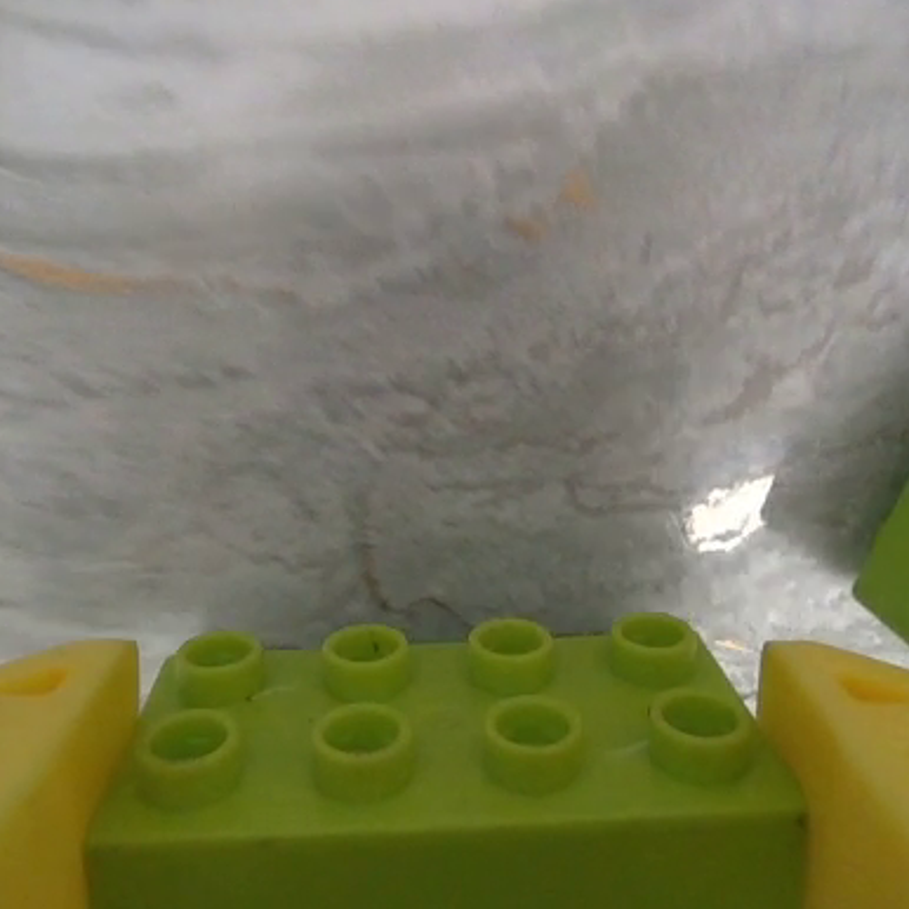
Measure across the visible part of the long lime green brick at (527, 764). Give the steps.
Real span ≈ 6.0 cm
Opposite edges: (125, 764), (783, 764)
Span in the image = 783 − 125 = 658 px
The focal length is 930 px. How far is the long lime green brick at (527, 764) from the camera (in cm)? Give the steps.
Distance = focal length × real span ÷ span in the image = 930 × 6.0 ÷ 658 = 8.5 cm
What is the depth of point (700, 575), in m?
0.123
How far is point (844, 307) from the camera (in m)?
0.118
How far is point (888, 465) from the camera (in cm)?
12.2
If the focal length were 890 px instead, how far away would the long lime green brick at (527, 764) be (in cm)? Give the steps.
Distance = focal length × real span ÷ span in the image = 890 × 6.0 ÷ 658 = 8.1 cm
